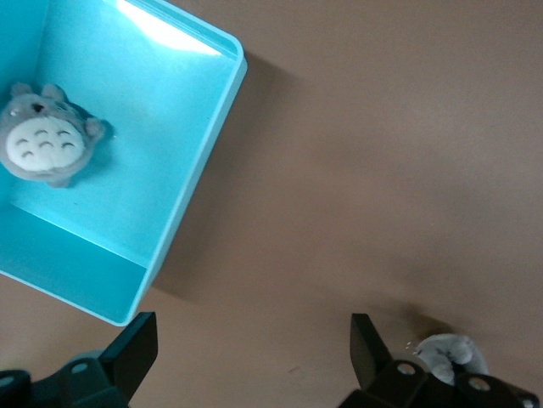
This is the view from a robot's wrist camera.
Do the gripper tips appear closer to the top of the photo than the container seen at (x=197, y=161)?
No.
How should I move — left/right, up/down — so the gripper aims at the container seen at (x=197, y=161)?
About 2.3 inches left and 3.6 inches up.
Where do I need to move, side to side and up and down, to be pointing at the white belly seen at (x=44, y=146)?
Adjust 8.9 inches left and 4.3 inches up.
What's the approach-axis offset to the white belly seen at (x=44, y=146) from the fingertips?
Approximately 7.1 inches.
